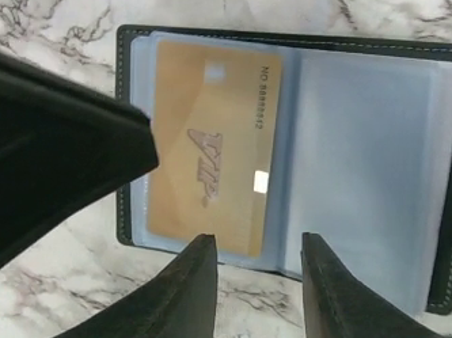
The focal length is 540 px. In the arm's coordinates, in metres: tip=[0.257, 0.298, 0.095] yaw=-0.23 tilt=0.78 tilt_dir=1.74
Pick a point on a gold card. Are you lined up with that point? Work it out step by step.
Gold card: at (216, 91)
Going straight down, the gripper lands at: (326, 196)
Error right in the picture ≈ -0.046 m
Error up in the picture ≈ 0.042 m
Picture right, in the arm's axes = (cos(yaw), sin(yaw)) = (cos(-0.23), sin(-0.23)) = (0.974, -0.228)
Picture up, in the arm's axes = (-sin(yaw), cos(yaw)) = (0.228, 0.974)
Move = error right × picture right + error up × picture up = -0.046 × (0.974, -0.228) + 0.042 × (0.228, 0.974) = (-0.035, 0.051) m
Goal = tip + move = (0.257, 0.298) + (-0.035, 0.051) = (0.222, 0.349) m
Distance to move = √((-0.035)² + 0.051²) = 0.062 m
Lined up (within 0.02 m)? 0.062 ≥ 0.02, so no
